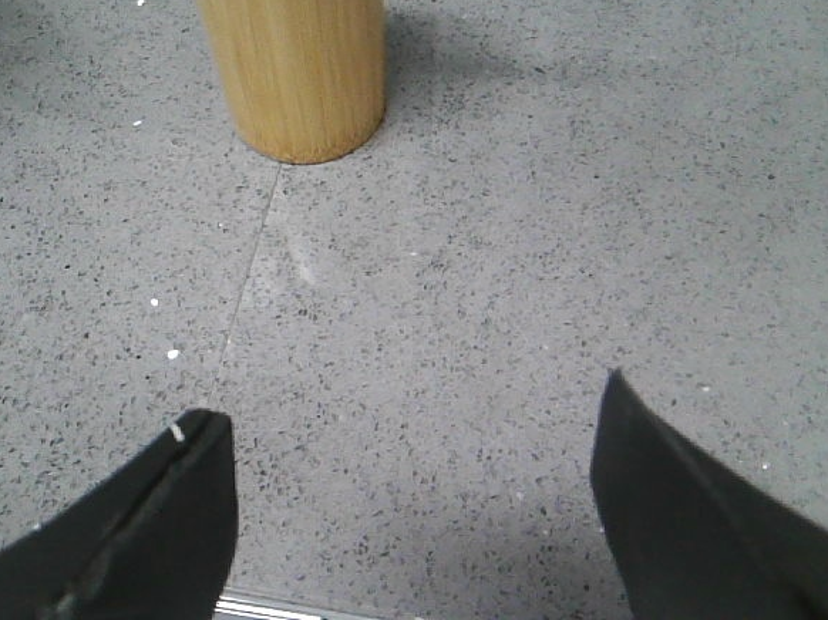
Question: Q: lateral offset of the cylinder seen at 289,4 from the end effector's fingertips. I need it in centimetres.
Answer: left: 4.5

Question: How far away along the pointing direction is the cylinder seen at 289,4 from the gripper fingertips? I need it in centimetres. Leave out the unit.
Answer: 18.5

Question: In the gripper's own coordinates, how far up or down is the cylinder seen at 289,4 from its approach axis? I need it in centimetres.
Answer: up: 6.9

